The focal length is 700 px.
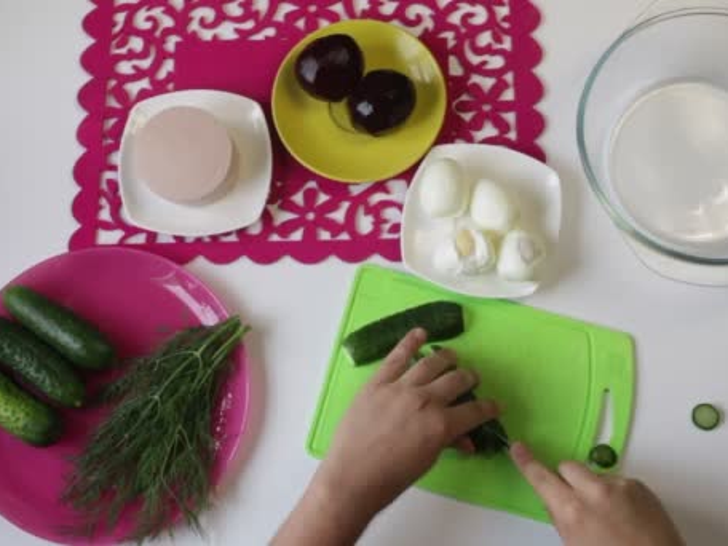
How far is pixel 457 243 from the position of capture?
0.86 m

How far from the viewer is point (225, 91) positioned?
0.97 meters

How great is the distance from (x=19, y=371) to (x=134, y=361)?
0.14 m

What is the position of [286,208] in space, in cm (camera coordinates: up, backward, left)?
(9, -95, 10)

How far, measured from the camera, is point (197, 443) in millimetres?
868

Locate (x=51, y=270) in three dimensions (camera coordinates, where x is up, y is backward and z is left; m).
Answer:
(0.00, -0.93, 0.41)

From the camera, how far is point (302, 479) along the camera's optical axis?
0.88 m

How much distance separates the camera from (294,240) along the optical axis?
938 millimetres

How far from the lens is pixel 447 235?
0.90 meters

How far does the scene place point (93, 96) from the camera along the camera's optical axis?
99 centimetres

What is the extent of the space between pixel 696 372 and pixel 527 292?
24cm

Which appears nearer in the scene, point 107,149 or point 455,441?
point 455,441

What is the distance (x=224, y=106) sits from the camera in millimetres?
955

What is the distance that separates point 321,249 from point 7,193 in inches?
17.7

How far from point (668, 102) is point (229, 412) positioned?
701 mm

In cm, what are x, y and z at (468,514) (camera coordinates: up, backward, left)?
(-30, -86, -13)

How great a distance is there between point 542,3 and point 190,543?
85 cm

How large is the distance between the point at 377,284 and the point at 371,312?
0.04 m

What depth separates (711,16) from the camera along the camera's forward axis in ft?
2.93
